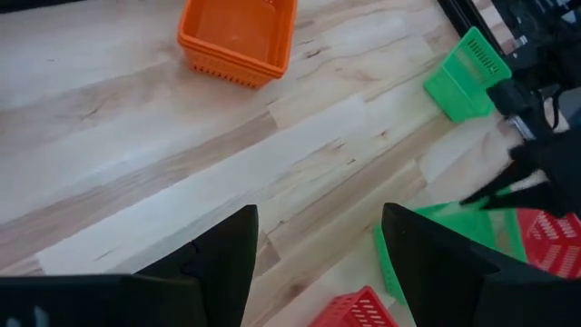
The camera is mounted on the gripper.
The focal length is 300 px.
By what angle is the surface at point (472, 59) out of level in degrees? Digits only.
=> 83
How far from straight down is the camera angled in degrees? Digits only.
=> 28
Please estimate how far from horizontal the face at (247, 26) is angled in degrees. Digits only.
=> 1
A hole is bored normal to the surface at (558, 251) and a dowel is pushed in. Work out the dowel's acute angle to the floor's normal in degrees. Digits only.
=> 77
